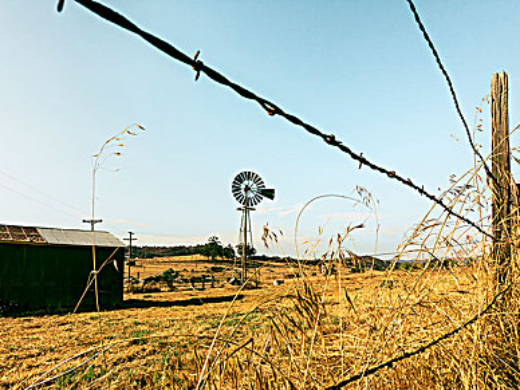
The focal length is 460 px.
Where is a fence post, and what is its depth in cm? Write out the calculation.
Location: (501, 178)
Endpoints: (501, 71), (501, 286)
Size in the image = 286 - 71 = 215 px
Real size ≈ 120.0 cm
Depth = focal length × real size / size in the image = 460 × 120.0 / 215 = 256.7 cm
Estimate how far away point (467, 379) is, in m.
2.193
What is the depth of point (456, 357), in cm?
224.8
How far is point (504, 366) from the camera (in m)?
2.271
